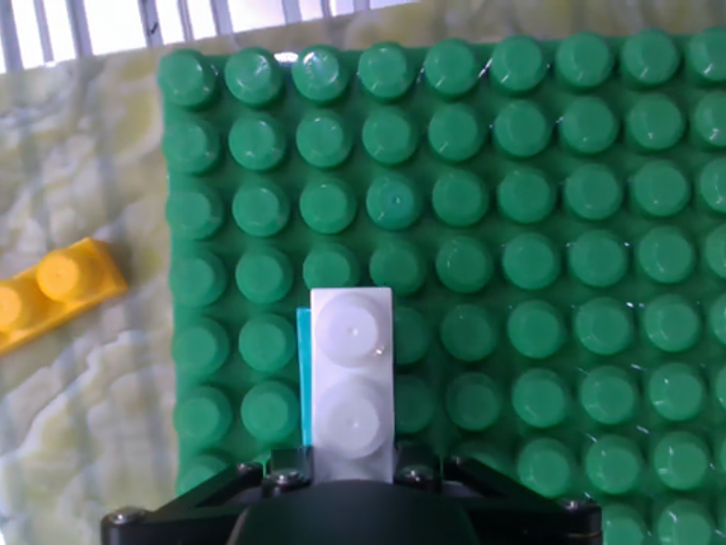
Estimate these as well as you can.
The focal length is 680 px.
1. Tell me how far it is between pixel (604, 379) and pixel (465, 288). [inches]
That's roughly 3.0 inches.
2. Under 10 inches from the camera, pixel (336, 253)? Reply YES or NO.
NO.
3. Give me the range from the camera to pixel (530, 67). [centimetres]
That's 32.2 centimetres.
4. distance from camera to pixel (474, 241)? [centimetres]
Maybe 32.1 centimetres.
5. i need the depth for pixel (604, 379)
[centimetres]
Approximately 31.8 centimetres.
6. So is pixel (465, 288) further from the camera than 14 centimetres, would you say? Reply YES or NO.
YES.
